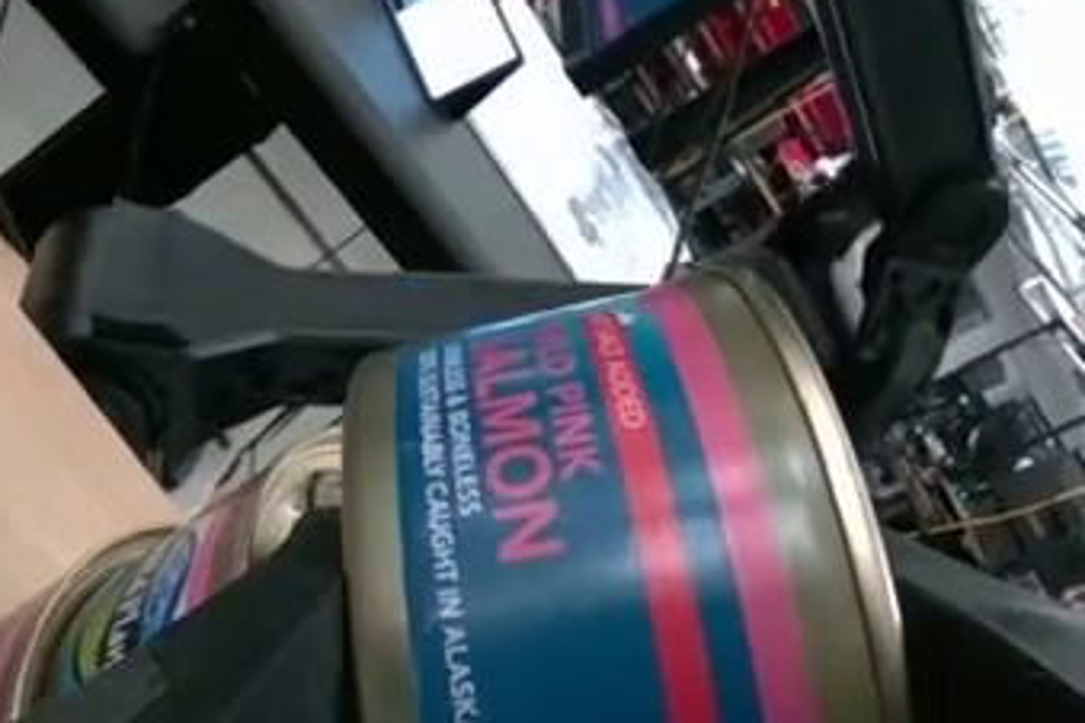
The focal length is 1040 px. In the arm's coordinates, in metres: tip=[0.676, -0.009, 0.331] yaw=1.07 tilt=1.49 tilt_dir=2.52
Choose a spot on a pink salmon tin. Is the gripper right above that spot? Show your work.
Pink salmon tin: pixel (609, 619)
Spot straight below the gripper: (607, 561)
Offset right in the picture ≈ -0.004 m
Offset up in the picture ≈ -0.014 m
Picture right, in the arm's axes = (cos(yaw), sin(yaw)) = (cos(1.07), sin(1.07)) = (0.480, 0.877)
Picture up, in the arm's axes = (-sin(yaw), cos(yaw)) = (-0.877, 0.480)
Move = offset right · picture right + offset up · picture up = -0.004 · (0.480, 0.877) + (-0.014) · (-0.877, 0.480) = (0.010, -0.010) m
Goal = tip + move = (0.676, -0.009) + (0.010, -0.010) = (0.686, -0.019) m
Length of the move = √(0.010² + (-0.010)²) = 0.014 m
Lined up (within 0.02 m)? 0.014 < 0.02, so yes
